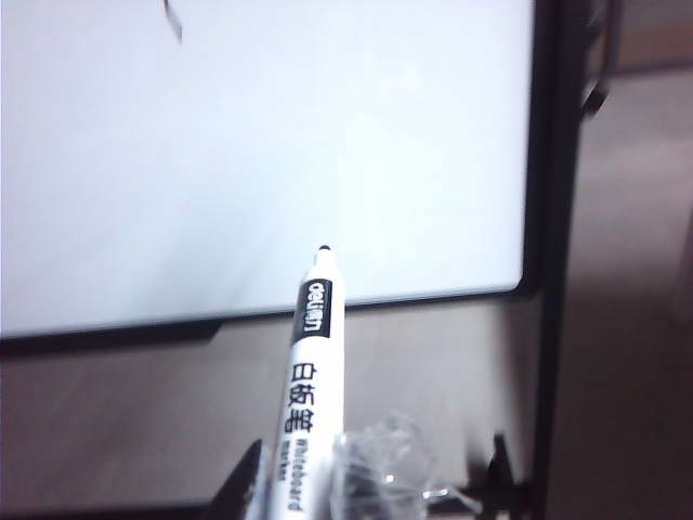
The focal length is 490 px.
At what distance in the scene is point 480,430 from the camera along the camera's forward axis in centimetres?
120.6

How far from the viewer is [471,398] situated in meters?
1.29

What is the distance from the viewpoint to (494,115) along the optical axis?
401mm

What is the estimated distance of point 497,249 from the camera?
1.544ft

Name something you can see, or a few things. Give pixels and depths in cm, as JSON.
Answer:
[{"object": "whiteboard", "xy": [272, 163], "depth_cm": 42.9}, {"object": "marker pen", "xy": [305, 369], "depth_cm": 11.9}]

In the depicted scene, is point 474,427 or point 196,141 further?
point 474,427

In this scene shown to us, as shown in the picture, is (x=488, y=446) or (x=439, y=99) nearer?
(x=439, y=99)

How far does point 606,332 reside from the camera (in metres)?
1.37

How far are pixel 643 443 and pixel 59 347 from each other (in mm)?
1158

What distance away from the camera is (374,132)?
41.1 cm

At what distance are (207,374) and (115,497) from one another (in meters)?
0.42

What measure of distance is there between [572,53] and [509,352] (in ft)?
3.78

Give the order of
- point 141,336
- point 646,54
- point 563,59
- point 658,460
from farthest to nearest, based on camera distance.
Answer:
point 646,54
point 658,460
point 141,336
point 563,59

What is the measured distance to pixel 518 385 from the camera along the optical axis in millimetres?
1296

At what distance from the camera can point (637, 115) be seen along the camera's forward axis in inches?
88.33

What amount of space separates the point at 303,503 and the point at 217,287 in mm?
437

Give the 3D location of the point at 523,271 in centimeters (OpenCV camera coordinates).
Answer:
(16.7, 1.3, 48.3)

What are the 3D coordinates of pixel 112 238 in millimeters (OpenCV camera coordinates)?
(-232, -19, 477)
